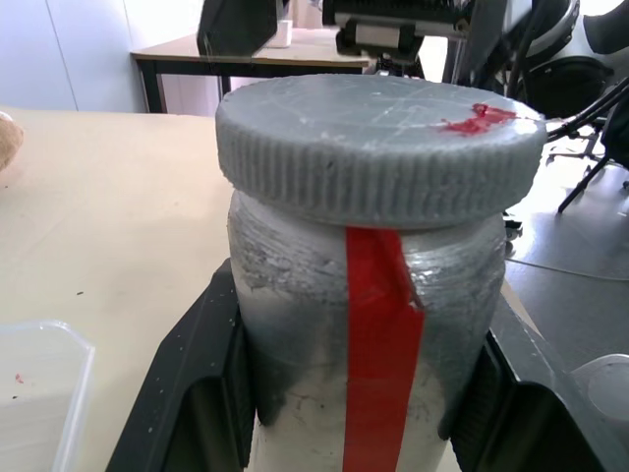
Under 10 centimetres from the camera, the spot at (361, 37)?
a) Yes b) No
b
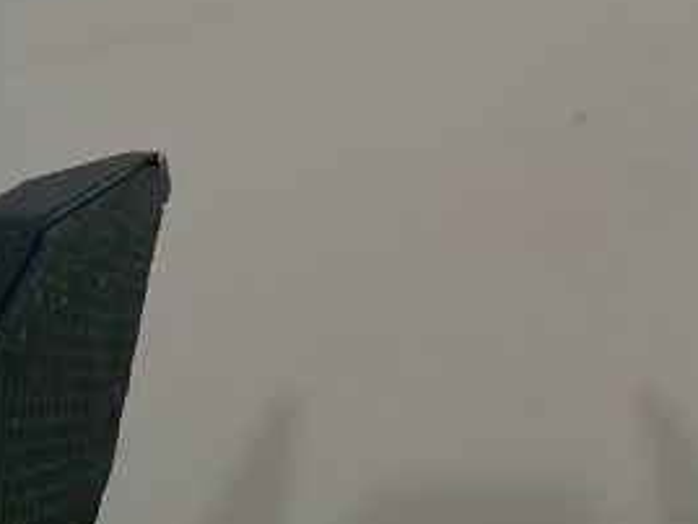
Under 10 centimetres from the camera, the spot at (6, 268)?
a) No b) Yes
b
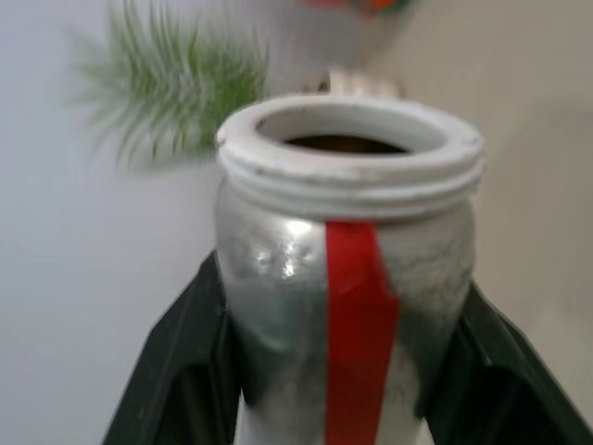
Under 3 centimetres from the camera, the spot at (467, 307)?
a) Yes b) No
b
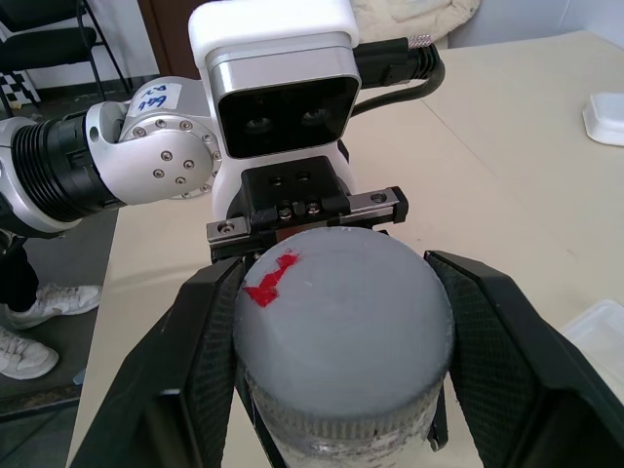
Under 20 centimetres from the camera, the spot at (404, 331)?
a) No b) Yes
b
